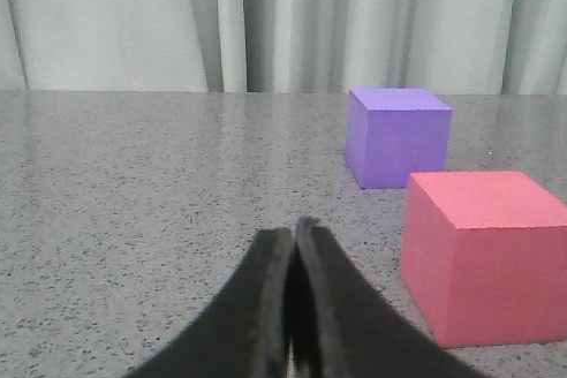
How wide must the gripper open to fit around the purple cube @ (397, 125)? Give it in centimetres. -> 7.6 centimetres.
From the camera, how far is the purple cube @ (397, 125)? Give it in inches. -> 15.4 inches.
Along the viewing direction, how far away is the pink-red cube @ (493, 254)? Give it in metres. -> 0.236 metres.
